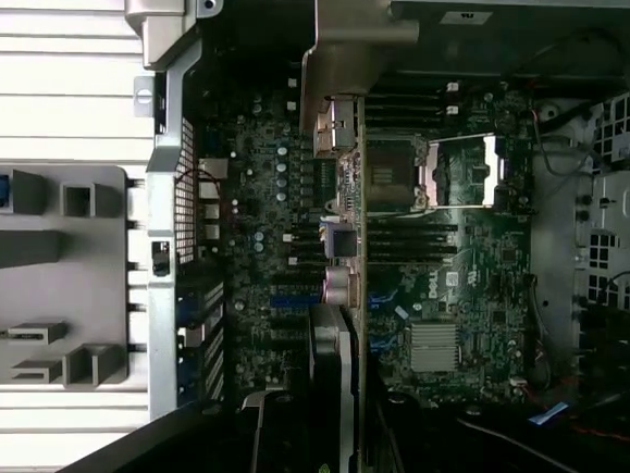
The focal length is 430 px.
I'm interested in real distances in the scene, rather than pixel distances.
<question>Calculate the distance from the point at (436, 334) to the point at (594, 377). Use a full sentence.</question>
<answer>The straight-line distance between the point at (436, 334) and the point at (594, 377) is 12.7 centimetres.</answer>
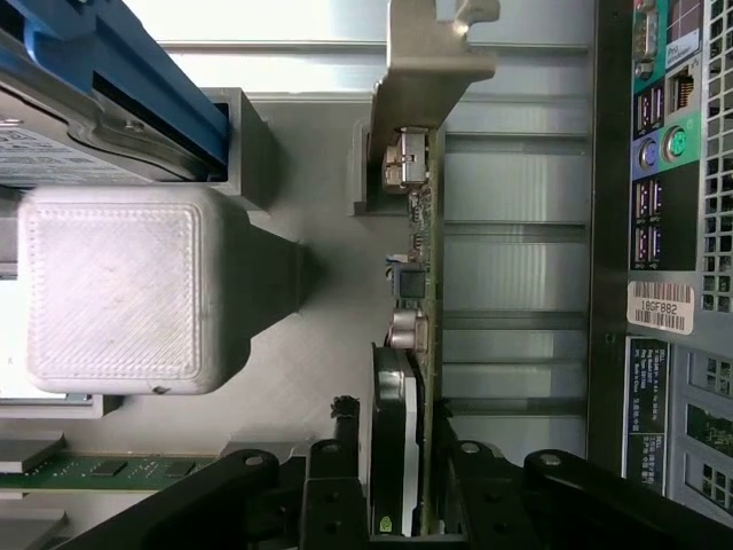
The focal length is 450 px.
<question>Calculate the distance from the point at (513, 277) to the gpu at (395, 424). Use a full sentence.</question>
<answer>The straight-line distance between the point at (513, 277) and the gpu at (395, 424) is 10.7 centimetres.</answer>
